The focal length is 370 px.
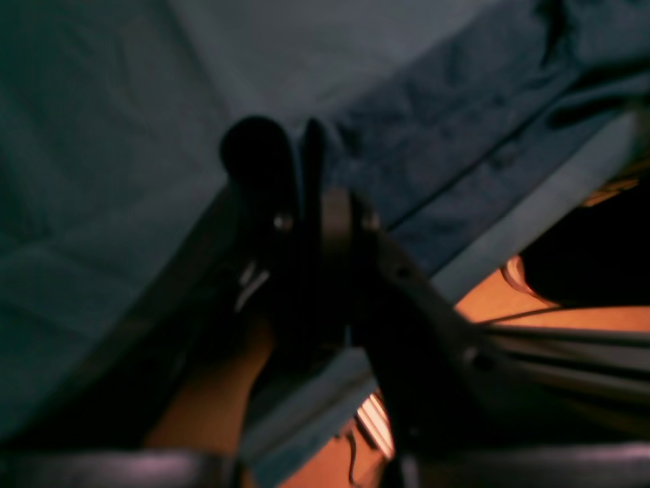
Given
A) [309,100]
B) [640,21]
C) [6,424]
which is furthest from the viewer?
[640,21]

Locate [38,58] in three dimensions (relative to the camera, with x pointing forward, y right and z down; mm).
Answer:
(216, -170, -110)

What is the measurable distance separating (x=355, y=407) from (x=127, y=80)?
10.10 inches

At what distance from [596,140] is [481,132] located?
133mm

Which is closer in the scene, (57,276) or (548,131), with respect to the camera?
(57,276)

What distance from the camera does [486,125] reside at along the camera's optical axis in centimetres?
30.9

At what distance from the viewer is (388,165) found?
279 millimetres

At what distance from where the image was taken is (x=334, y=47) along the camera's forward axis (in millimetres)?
278

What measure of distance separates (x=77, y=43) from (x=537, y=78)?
35.7 cm

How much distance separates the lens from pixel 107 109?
22.3cm

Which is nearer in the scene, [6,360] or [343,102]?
[6,360]

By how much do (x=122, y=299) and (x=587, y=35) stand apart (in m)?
0.444

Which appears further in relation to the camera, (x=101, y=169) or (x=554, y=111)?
(x=554, y=111)

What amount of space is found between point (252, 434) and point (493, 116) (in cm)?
30.5

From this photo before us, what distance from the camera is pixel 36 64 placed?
215mm

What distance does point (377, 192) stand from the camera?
273mm

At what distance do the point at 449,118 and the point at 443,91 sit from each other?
0.024 meters

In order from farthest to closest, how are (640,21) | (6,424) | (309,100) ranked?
(640,21) > (309,100) > (6,424)

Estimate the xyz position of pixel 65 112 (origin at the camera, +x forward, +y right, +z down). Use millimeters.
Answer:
(215, -153, -77)

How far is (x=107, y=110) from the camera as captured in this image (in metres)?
0.223

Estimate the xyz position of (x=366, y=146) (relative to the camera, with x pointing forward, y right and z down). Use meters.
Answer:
(0.275, 0.031, -0.072)

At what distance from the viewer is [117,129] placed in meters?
0.223

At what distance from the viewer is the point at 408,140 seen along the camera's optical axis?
0.286 meters
